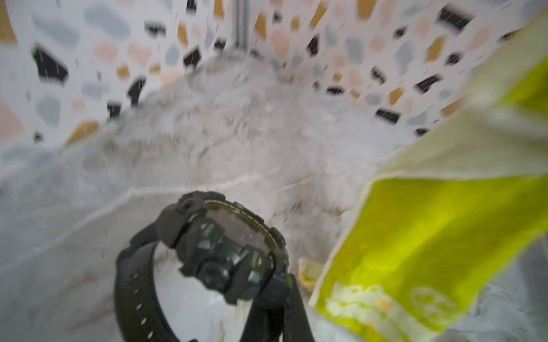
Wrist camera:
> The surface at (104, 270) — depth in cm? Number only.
21.3
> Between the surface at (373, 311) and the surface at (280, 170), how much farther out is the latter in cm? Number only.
14.2
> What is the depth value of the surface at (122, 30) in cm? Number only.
30.5
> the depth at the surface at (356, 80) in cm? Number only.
47.7
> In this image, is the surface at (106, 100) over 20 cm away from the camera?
Yes.
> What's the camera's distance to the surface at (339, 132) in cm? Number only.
39.6
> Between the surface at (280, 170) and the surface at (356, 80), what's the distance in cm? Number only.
33.2
